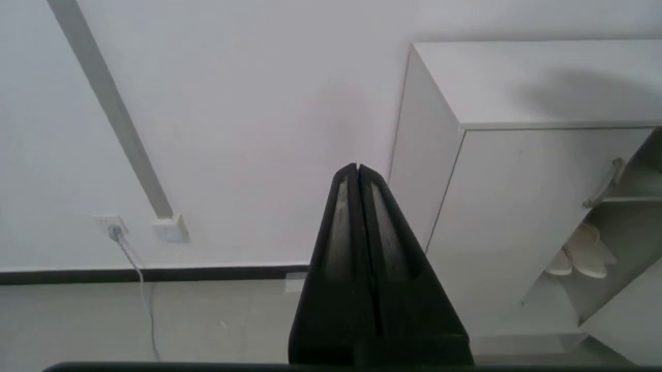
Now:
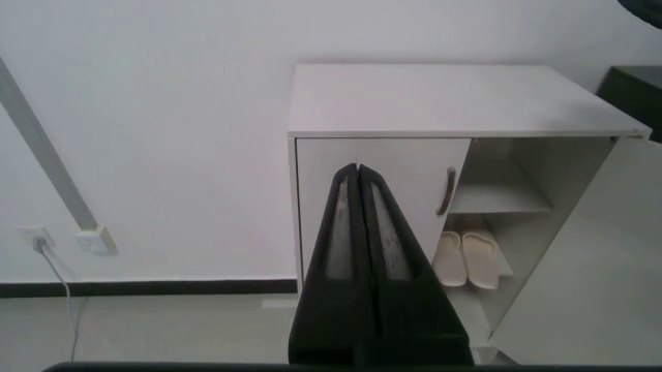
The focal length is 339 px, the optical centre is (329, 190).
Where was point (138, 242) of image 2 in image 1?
[213, 229]
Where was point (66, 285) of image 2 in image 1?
[139, 271]
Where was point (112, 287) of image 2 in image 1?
[182, 273]
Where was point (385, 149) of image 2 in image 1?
[556, 140]
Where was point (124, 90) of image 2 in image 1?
[221, 74]
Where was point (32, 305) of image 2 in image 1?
[105, 290]
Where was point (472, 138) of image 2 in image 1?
[653, 128]
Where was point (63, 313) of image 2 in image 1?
[136, 299]
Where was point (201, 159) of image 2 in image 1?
[290, 145]
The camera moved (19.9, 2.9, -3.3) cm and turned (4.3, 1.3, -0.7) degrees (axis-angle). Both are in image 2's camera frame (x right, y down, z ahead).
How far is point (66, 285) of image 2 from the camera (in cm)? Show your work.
Same point in image 1: (139, 271)
Lens distortion: small
Without the rotation = (139, 271) rotated by (-4.3, -1.3, 0.7) degrees = (123, 297)
Parallax in x = 123 - 66 = 57 px
Pixels from centre = 123 - 329 = -206 px
Depth = (focal length * move right - pixels from centre * move ahead) / parallax = (339 * 19.9 - (-206) * (-3.3)) / 57 = (6746.1 - 679.8) / 57 = 6066.3 / 57 = 106.4 cm
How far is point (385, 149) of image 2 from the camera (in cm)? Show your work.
Same point in image 1: (556, 140)
Lens distortion: small
Without the rotation = (556, 140) rotated by (-4.3, -1.3, 0.7) degrees = (544, 169)
Parallax in x = 544 - 385 = 159 px
Pixels from centre = 544 - 329 = 215 px
Depth = (focal length * move right - pixels from centre * move ahead) / parallax = (339 * 19.9 - 215 * (-3.3)) / 159 = (6746.1 - (-709.5)) / 159 = 7455.6 / 159 = 46.9 cm
